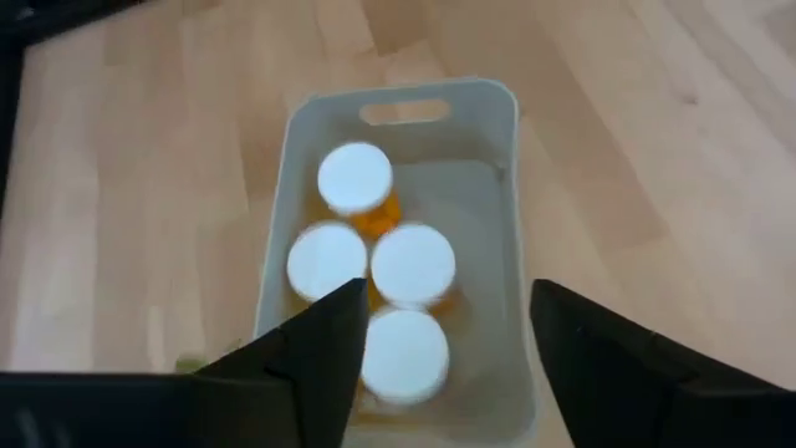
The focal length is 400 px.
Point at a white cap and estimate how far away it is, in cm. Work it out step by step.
Pixel: (327, 256)
Opposite edges: (288, 276), (361, 239)
Size in pixels = sqrt((361 - 288)**2 + (276 - 239)**2) = 82 px
Actual size ~ 4.2 cm
Depth = focal length * actual size / size in pixels = 400 * 4.2 / 82 = 20.5 cm
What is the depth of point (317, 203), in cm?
24.5
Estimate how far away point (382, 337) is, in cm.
18.6
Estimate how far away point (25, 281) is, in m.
0.31
